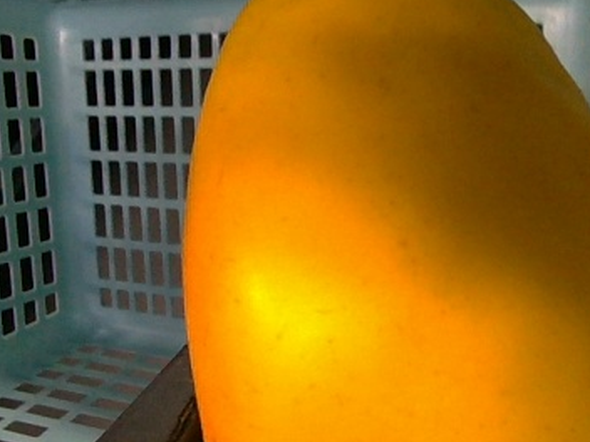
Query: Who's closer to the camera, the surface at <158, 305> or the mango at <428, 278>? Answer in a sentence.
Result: Of the two, the surface at <158, 305> and the mango at <428, 278>, the one nearest the camera is the mango at <428, 278>.
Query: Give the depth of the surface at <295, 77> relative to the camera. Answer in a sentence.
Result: The camera depth at the surface at <295, 77> is 69mm.
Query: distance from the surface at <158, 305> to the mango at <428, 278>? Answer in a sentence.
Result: Taking depth into account, the surface at <158, 305> and the mango at <428, 278> are 372mm apart.
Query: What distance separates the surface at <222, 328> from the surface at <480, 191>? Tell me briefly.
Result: Straight-line distance, the surface at <222, 328> to the surface at <480, 191>: 29mm.
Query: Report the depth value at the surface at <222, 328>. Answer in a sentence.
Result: The surface at <222, 328> has a depth from the camera of 69mm.
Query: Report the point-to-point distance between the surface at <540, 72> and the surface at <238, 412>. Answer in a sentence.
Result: As the crow flies, the surface at <540, 72> to the surface at <238, 412> is 48mm.
